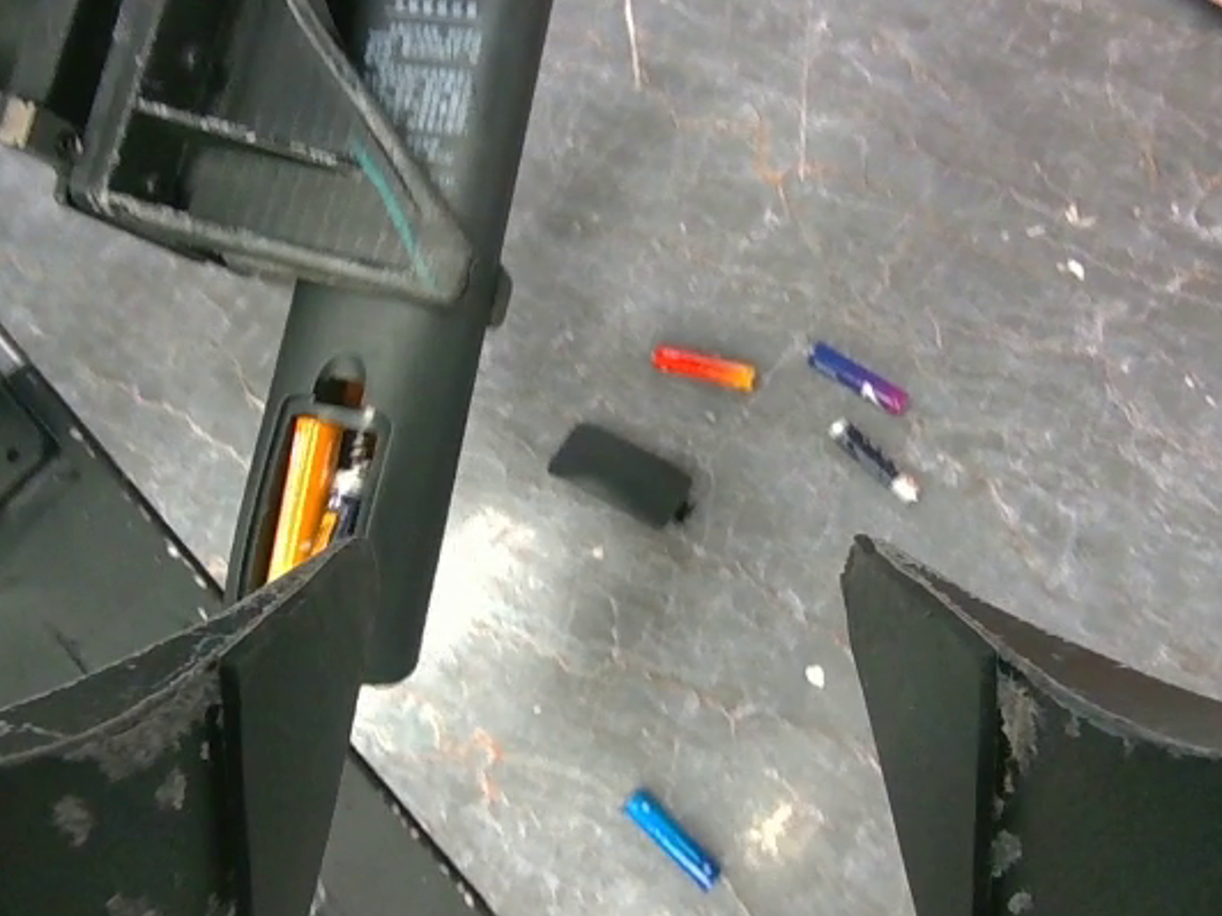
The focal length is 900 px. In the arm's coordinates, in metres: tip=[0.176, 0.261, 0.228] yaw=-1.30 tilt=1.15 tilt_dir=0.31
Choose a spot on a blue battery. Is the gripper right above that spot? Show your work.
Blue battery: at (640, 806)
Spot straight below the gripper: (667, 642)
Error right in the picture: about -0.011 m
Error up in the picture: about -0.061 m
Picture right, in the arm's axes = (cos(yaw), sin(yaw)) = (cos(-1.30), sin(-1.30)) = (0.267, -0.964)
Picture up, in the arm's axes = (-sin(yaw), cos(yaw)) = (0.964, 0.267)
Move = error right * picture right + error up * picture up = -0.011 * (0.267, -0.964) + (-0.061) * (0.964, 0.267) = (-0.062, -0.006) m
Target = tip + move = (0.176, 0.261) + (-0.062, -0.006) = (0.114, 0.255) m
Distance to move = sqrt((-0.062)^2 + (-0.006)^2) = 0.062 m
Lined up (within 0.02 m)? 0.062 >= 0.02, so no
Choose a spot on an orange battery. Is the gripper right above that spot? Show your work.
Orange battery: at (739, 376)
Spot straight below the gripper: (667, 642)
Error right in the picture: about 0.033 m
Error up in the picture: about 0.105 m
Picture right, in the arm's axes = (cos(yaw), sin(yaw)) = (cos(-1.30), sin(-1.30)) = (0.267, -0.964)
Picture up, in the arm's axes = (-sin(yaw), cos(yaw)) = (0.964, 0.267)
Move = error right * picture right + error up * picture up = 0.033 * (0.267, -0.964) + 0.105 * (0.964, 0.267) = (0.110, -0.004) m
Target = tip + move = (0.176, 0.261) + (0.110, -0.004) = (0.286, 0.257) m
Distance to move = sqrt(0.110^2 + (-0.004)^2) = 0.110 m
Lined up (within 0.02 m)? 0.110 >= 0.02, so no
